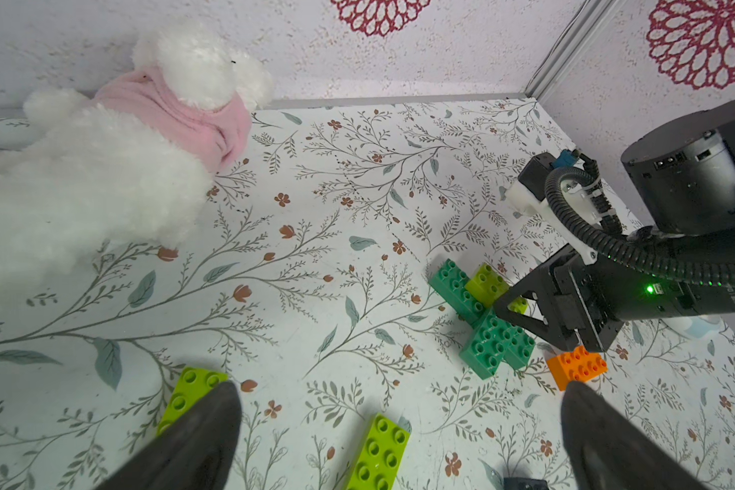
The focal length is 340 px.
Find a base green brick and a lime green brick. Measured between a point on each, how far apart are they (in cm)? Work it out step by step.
Base green brick: at (450, 280), depth ≈ 38.0 cm
Lime green brick: at (370, 483), depth ≈ 25.0 cm
Offset across the image ≈ 13.8 cm
Depth offset = 38.0 − 25.0 = 13.0 cm
Distance = √(offset across the image² + depth offset²) = √(13.8² + 13.0²) = 19.0 cm
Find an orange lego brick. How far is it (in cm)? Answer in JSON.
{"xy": [574, 366], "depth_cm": 37.4}
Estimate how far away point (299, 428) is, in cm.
26.9
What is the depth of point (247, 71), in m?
0.33
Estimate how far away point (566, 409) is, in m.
0.09
